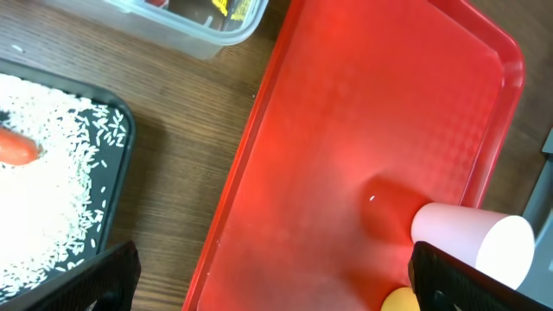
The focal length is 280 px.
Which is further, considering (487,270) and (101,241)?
(487,270)

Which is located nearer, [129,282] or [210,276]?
[129,282]

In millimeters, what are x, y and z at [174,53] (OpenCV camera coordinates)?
(-81, -80, 219)

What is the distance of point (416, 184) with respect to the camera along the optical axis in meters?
0.31

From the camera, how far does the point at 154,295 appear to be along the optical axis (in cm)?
23.4

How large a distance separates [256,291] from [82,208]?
0.533 feet

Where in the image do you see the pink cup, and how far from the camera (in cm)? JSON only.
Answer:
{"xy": [475, 242], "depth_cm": 24.0}

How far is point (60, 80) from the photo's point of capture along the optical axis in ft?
0.61

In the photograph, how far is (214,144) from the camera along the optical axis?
0.24m

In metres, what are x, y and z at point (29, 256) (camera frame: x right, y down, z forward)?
(-0.176, 0.071, 0.197)

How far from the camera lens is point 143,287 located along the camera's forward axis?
0.23 meters

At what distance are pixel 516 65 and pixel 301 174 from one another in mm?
296

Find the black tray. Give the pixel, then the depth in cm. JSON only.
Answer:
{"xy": [121, 137], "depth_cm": 21.0}

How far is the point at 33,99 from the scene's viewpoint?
0.618ft

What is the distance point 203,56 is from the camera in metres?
0.23

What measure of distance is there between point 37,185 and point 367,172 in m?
0.28

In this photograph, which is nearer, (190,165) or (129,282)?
(129,282)

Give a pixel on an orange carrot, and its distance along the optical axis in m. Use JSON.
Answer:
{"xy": [15, 148], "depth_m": 0.176}

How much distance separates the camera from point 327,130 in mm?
268

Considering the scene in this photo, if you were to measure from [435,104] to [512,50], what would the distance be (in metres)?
0.12
